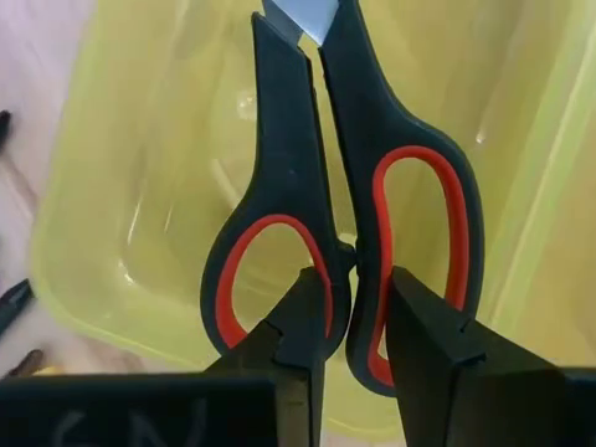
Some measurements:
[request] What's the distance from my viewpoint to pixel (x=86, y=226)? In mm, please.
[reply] 176 mm
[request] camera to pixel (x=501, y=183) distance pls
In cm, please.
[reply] 14.3 cm
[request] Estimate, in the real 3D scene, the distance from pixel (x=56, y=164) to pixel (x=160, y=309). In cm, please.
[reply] 7.7 cm
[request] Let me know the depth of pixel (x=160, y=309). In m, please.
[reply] 0.170 m
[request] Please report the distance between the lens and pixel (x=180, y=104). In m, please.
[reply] 0.167 m
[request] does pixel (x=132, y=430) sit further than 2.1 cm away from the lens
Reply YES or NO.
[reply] YES
